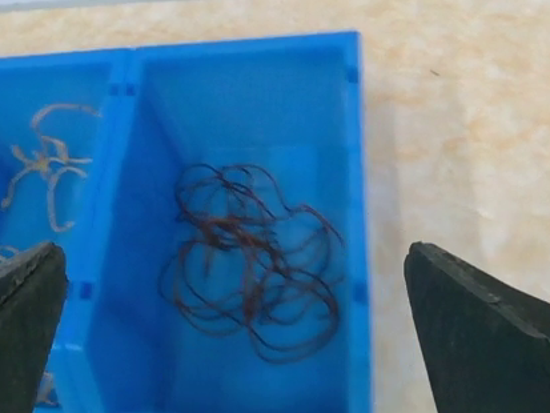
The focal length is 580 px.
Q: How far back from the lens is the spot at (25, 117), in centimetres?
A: 42.6
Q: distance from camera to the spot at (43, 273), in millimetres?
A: 131
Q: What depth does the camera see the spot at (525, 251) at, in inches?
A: 15.5
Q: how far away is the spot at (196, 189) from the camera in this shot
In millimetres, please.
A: 443
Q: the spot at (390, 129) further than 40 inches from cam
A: No.
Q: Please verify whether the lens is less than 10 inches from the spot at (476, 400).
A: Yes.
